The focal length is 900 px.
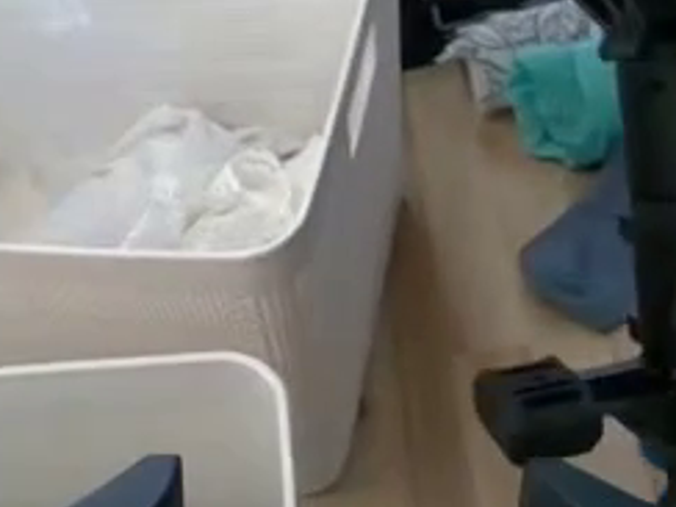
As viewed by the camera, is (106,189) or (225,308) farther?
(106,189)

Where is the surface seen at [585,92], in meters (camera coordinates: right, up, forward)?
(0.159, 0.102, 0.607)

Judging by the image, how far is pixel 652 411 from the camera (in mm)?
330

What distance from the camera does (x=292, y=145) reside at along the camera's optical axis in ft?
2.117

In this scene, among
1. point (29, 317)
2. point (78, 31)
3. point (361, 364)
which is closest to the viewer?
point (29, 317)

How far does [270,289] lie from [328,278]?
0.057 meters

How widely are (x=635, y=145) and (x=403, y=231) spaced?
0.323 meters

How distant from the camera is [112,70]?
2.141 feet

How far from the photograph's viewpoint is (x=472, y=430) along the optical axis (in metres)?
0.513

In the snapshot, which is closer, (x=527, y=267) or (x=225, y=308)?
(x=225, y=308)

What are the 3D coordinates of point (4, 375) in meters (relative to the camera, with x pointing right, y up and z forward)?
(-0.117, -0.043, 0.305)

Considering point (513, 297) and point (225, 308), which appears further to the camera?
point (513, 297)

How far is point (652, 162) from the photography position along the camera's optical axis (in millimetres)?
311

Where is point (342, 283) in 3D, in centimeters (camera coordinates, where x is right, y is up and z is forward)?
(0.1, -1.6, 44.4)

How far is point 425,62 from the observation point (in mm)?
764

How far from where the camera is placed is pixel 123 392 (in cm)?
31.0

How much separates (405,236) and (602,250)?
0.131 metres

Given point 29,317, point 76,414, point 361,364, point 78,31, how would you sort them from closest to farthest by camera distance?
1. point 76,414
2. point 29,317
3. point 361,364
4. point 78,31

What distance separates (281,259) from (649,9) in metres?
0.148

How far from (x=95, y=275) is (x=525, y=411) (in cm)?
17.3

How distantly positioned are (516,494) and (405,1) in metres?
0.406

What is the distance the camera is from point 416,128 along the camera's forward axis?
71.1cm

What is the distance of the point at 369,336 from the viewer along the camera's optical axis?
1.821 feet
